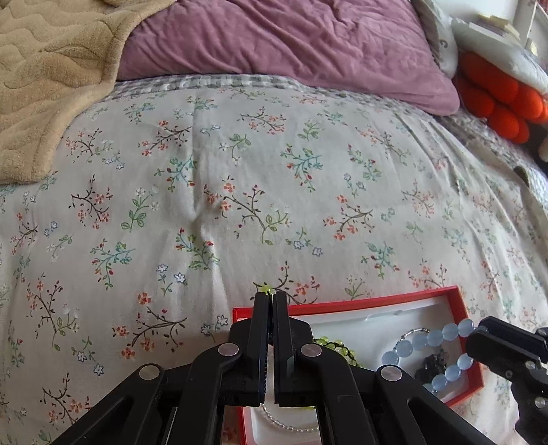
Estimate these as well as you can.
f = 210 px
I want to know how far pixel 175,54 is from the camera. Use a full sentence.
The camera is separated from pixel 175,54 by 13.6 inches.
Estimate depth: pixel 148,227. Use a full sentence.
The camera depth at pixel 148,227 is 8.6 inches.
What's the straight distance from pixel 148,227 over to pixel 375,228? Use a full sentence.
The estimated distance from pixel 375,228 to pixel 148,227 is 9.0 inches.
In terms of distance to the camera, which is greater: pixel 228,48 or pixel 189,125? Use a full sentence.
Of pixel 228,48 and pixel 189,125, the more distant from the viewpoint is pixel 228,48.
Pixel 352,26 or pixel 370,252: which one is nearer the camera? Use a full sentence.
Of pixel 352,26 and pixel 370,252, the camera is closer to pixel 370,252.
